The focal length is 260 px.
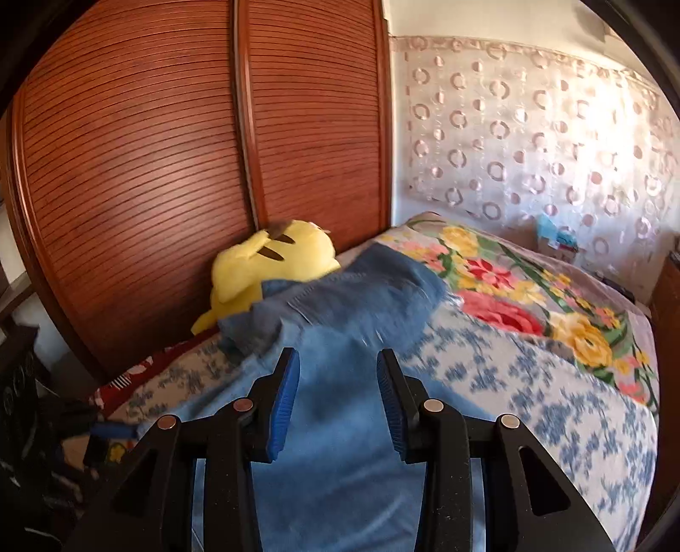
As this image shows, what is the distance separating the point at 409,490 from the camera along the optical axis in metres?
0.17

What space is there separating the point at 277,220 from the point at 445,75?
1.71 m

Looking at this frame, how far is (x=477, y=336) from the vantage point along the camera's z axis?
1.126 feet

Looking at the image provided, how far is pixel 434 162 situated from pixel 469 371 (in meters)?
1.95

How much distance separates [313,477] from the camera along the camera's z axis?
18.1 centimetres

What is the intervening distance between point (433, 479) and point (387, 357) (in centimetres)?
5.9

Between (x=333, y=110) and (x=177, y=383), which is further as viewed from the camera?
(x=333, y=110)

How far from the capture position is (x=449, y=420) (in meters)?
0.07

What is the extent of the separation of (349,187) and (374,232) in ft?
1.04

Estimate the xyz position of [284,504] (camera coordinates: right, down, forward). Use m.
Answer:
(-0.043, 0.169, 0.159)

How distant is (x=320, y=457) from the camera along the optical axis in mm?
195

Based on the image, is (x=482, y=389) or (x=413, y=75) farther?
(x=413, y=75)

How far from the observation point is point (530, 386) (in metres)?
0.26

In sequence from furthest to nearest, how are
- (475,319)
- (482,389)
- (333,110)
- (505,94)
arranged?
(505,94) → (333,110) → (475,319) → (482,389)

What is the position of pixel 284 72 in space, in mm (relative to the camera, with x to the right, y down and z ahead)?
(-169, -693, 624)

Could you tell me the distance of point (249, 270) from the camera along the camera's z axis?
65.4 cm

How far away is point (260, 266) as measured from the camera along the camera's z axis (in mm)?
678
